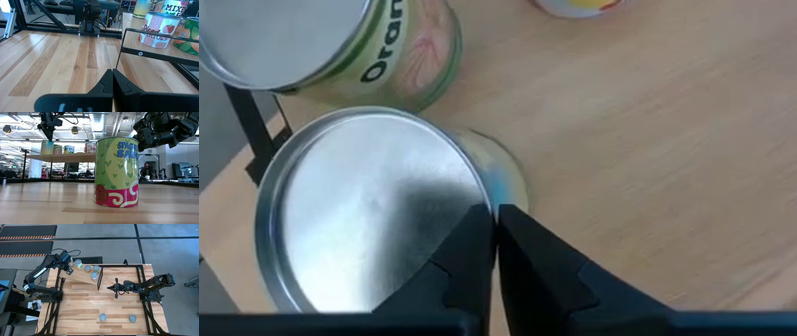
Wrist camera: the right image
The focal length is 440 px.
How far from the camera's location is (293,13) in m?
0.118

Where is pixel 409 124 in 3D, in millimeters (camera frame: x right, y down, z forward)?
(-24, -12, 117)

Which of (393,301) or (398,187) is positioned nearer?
(393,301)

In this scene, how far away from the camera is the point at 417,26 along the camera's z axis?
0.148 metres

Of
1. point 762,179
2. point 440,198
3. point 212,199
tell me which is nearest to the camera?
point 440,198

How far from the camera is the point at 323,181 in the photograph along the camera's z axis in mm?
122

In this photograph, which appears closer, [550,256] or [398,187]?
[550,256]

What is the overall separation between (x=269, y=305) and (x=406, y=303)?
0.380 meters

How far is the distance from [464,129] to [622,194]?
7.7cm

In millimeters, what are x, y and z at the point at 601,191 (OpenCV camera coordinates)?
(46, 10, 203)

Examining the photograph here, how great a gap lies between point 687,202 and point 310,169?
0.155m

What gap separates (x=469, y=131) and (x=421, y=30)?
6.5cm

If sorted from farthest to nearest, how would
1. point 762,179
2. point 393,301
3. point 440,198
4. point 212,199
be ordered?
point 212,199 > point 762,179 > point 440,198 > point 393,301

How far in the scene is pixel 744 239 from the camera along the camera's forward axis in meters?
0.195

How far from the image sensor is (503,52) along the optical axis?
209 millimetres

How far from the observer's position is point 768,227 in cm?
19.4

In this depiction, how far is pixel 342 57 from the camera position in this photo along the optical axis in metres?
0.119

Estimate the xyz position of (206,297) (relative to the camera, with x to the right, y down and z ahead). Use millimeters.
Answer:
(-870, 387, 1237)

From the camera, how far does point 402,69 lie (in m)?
0.154

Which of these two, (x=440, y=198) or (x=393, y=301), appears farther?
(x=440, y=198)

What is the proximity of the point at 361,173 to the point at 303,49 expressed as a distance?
0.038 m

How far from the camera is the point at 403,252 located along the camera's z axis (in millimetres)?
118

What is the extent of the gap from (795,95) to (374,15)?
0.172m
